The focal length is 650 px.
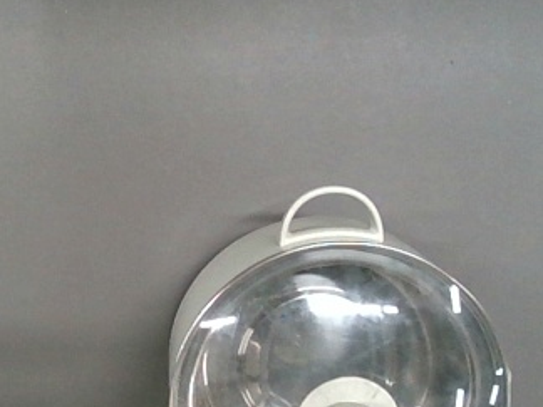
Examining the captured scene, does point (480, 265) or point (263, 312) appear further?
point (480, 265)

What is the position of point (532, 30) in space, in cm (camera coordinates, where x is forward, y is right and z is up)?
(58.3, 20.9, 13.8)

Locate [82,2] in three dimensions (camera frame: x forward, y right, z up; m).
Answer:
(0.536, -0.155, 0.164)

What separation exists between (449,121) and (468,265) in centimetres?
12.5

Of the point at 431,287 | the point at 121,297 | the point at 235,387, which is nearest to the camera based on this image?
the point at 431,287

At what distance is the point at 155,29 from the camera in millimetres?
545

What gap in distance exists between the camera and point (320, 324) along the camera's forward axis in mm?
548

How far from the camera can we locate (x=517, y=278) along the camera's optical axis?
600mm

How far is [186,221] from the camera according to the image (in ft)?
1.84

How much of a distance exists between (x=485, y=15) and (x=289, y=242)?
0.879 feet

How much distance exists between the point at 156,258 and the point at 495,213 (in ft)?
0.97

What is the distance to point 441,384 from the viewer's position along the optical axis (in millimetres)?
509

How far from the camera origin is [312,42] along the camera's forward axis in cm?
56.1

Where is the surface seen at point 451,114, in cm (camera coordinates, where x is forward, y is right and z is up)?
(58.0, 14.8, 7.2)

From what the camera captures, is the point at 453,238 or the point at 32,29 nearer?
the point at 32,29

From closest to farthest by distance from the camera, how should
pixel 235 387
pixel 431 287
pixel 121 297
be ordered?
pixel 431 287 → pixel 235 387 → pixel 121 297

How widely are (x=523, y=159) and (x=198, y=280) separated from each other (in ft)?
0.97

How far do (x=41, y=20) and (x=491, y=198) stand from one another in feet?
1.34

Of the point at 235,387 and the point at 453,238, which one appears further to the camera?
the point at 453,238

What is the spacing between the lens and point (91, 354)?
1.838 ft

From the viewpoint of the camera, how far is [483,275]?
1.954 ft

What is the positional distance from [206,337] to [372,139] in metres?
0.23

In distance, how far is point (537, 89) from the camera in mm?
587
